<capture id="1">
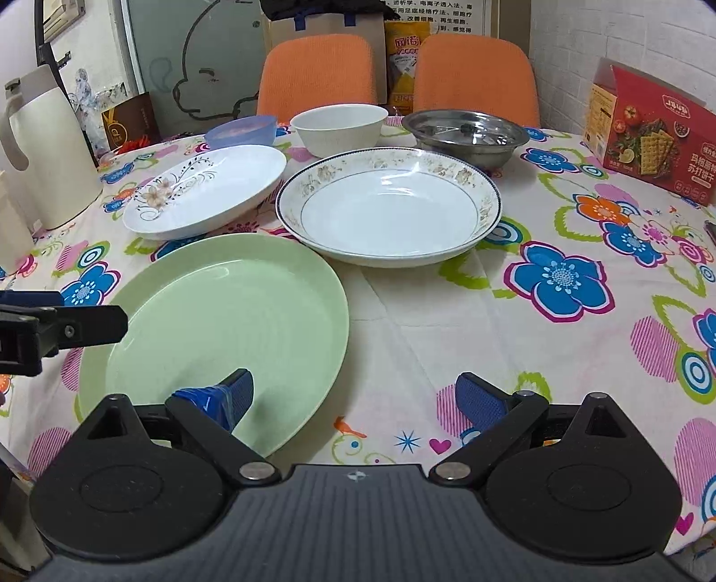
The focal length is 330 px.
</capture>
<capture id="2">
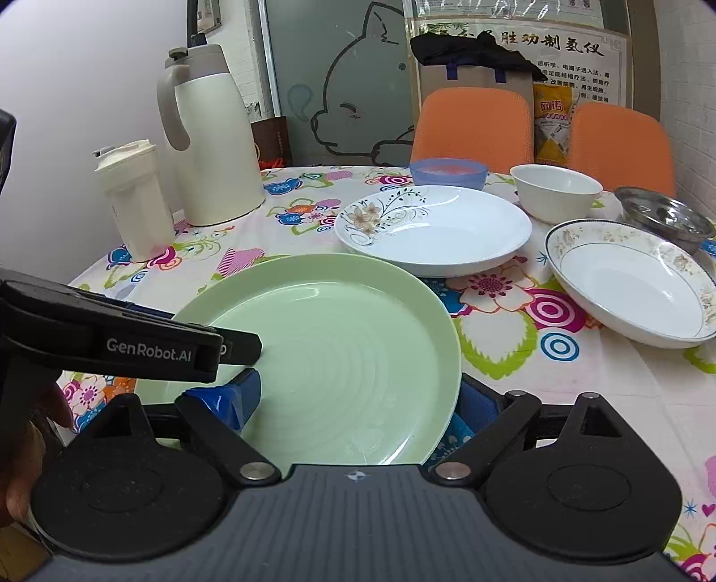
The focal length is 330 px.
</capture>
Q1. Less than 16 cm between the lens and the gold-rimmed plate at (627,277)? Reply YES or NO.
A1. NO.

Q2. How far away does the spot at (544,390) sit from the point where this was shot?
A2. 16.3 cm.

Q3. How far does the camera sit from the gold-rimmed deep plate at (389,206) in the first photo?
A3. 29.6 cm.

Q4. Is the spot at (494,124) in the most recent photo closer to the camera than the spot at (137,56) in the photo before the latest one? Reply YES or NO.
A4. YES.

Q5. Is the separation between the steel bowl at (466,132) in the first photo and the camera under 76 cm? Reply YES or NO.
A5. YES.

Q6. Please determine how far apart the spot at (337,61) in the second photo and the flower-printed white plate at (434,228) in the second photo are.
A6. 148.0 cm.

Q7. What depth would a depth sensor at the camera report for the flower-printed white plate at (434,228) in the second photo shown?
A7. 34.5 cm.

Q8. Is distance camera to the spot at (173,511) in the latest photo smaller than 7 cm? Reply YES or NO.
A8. YES.

